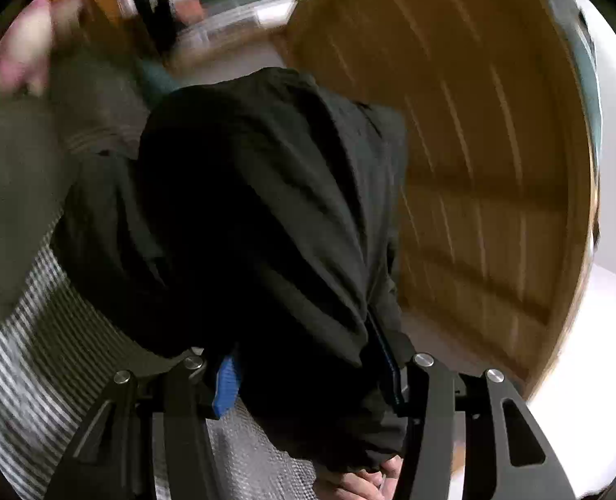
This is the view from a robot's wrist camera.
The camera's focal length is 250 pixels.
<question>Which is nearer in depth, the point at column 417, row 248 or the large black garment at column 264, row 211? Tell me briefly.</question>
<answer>The large black garment at column 264, row 211 is in front.</answer>
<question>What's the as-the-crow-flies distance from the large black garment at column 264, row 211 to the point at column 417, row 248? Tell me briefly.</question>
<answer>~131.2 cm</answer>
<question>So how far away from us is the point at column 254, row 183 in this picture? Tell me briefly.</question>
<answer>That's 7.9 cm.</answer>
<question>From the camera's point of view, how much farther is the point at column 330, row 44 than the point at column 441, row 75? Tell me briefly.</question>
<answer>29.6 cm behind.</answer>
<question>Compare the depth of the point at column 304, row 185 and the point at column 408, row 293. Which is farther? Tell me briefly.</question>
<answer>Probably the point at column 408, row 293.</answer>
